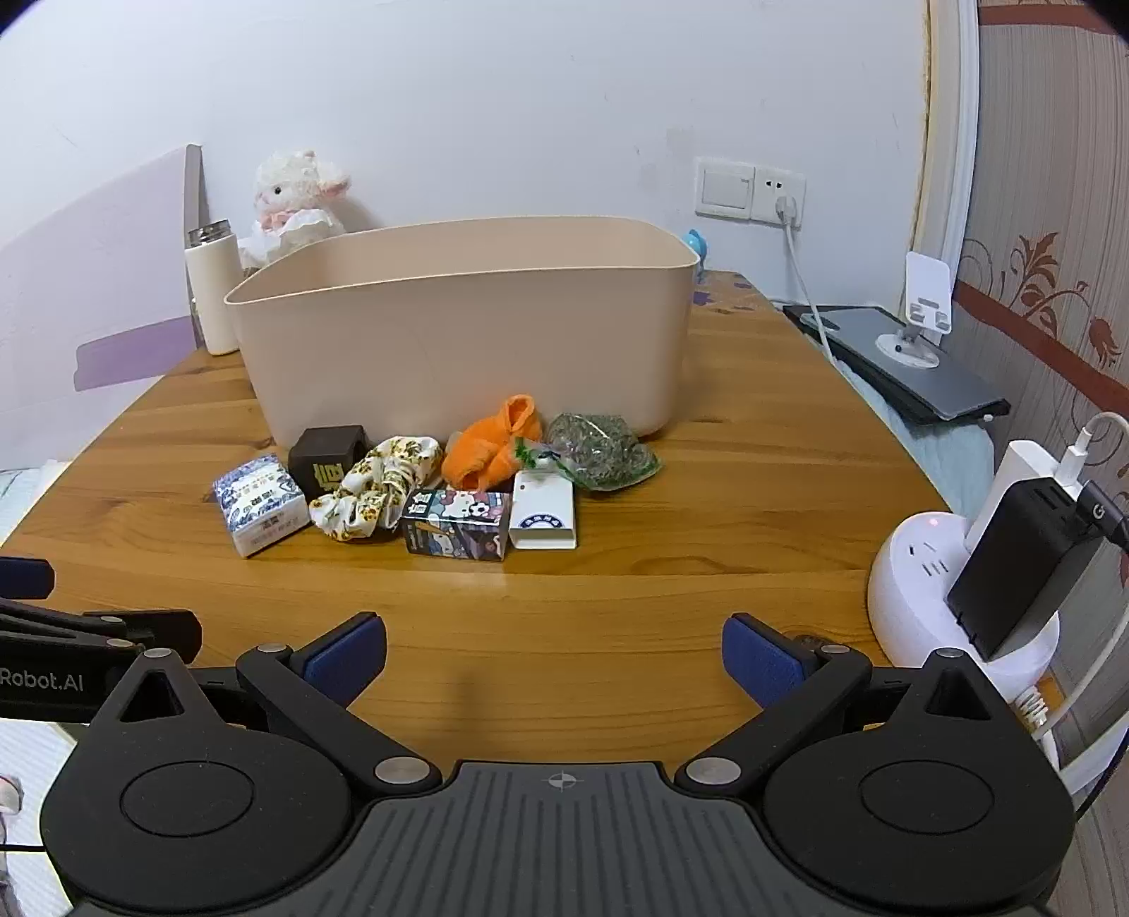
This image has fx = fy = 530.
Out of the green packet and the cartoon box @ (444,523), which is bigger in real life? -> the green packet
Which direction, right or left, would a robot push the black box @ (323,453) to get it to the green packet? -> right
